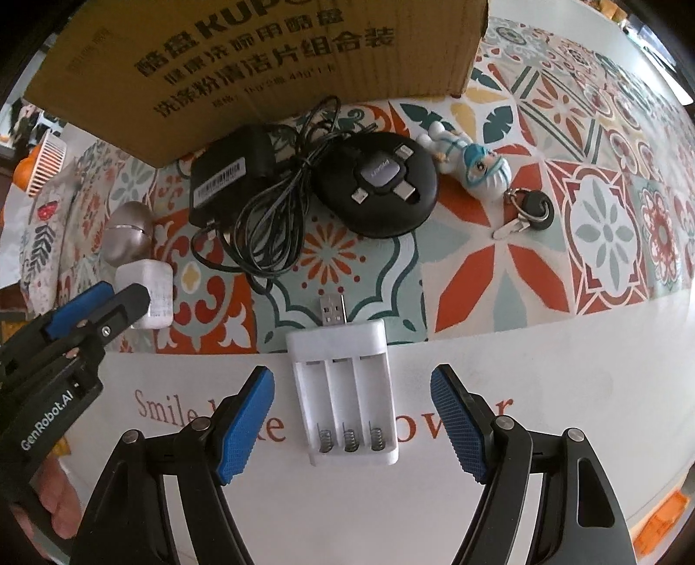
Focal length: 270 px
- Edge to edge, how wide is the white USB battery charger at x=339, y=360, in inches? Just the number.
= 1.9
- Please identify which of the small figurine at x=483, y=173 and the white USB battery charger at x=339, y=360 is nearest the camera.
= small figurine
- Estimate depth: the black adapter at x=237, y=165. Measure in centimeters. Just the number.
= 11.0
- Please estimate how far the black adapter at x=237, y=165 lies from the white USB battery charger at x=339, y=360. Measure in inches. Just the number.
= 4.3
